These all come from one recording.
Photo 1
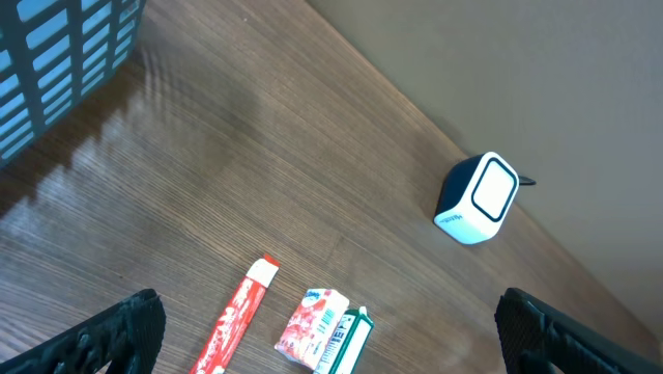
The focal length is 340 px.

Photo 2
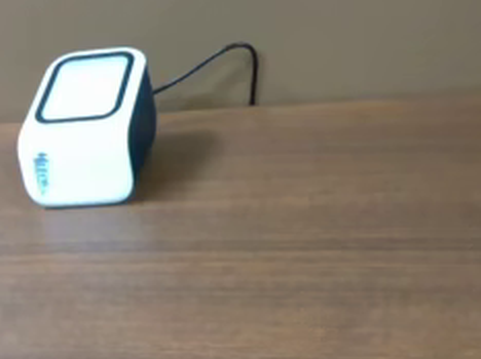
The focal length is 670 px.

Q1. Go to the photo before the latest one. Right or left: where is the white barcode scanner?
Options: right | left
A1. right

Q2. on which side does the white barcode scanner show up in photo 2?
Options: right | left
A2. left

